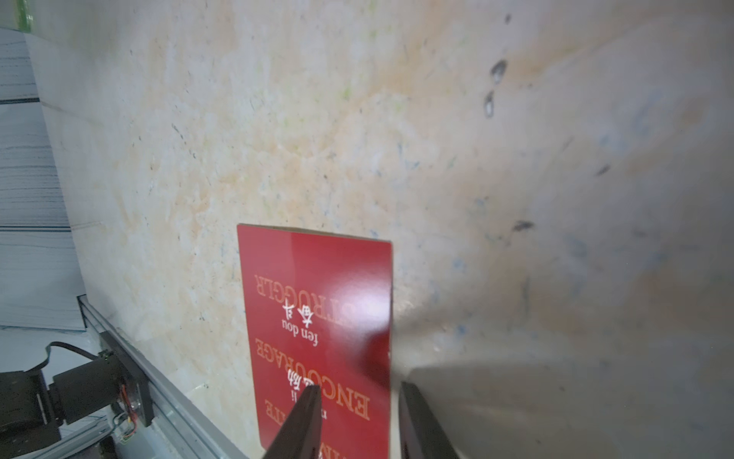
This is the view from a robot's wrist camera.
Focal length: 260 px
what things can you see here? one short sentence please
a red card or booklet with printed words on a marbled surface, dark gripper tips, and some black hardware with wires at the side.

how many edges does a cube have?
twelve

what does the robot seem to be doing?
reaching for a flat red item, likely to pick it up

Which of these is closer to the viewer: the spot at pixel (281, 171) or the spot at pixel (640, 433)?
the spot at pixel (640, 433)

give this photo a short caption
gripper above a red printed item on a marbled table

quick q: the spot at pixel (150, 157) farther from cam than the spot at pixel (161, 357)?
nope

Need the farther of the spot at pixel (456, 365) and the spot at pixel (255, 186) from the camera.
the spot at pixel (255, 186)

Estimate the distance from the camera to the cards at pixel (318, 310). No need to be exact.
~0.11 m

